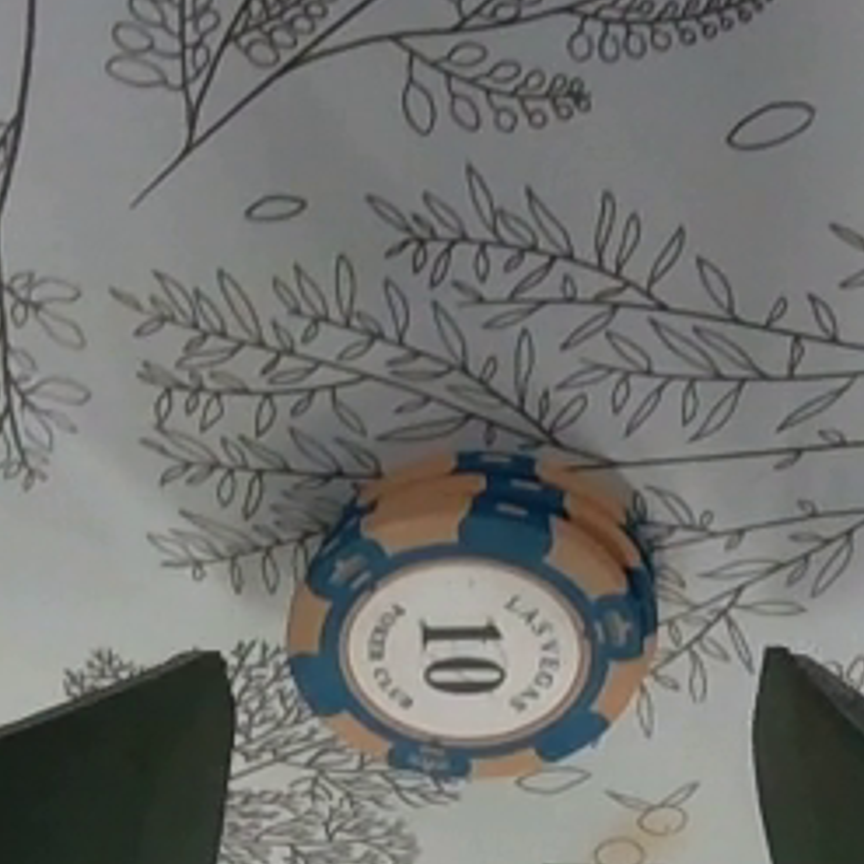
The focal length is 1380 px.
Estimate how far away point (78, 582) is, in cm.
16.1
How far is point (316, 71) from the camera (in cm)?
12.4
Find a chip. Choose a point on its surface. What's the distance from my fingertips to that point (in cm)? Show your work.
Where the fingertips would meet: pixel (488, 692), depth ≈ 14.9 cm
Chip: pixel (470, 613), depth ≈ 15.0 cm
Forward = object depth - fingertip depth = 15.0 - 14.9 = 0.1 cm
Right of the fingertips ≈ -0.2 cm
Down from the fingertips ≈ -0.8 cm
Straight-line distance = sqrt(forward^2 + right^2 + down^2) = sqrt(0.1^2 + (-0.2)^2 + (-0.8)^2) = 0.8 cm
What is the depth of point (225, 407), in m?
0.146
